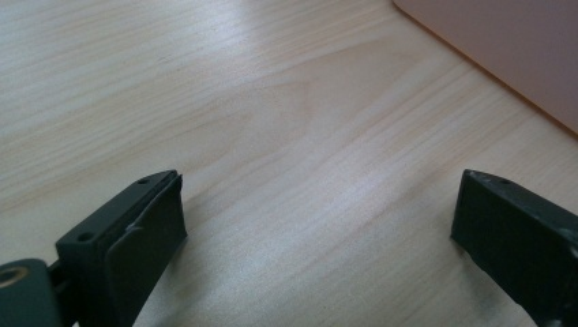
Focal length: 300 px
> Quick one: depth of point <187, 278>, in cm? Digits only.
9.3
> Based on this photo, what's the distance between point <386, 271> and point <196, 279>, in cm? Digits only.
6.0
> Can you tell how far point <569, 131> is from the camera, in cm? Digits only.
11.9
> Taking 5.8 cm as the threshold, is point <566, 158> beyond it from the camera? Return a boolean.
True
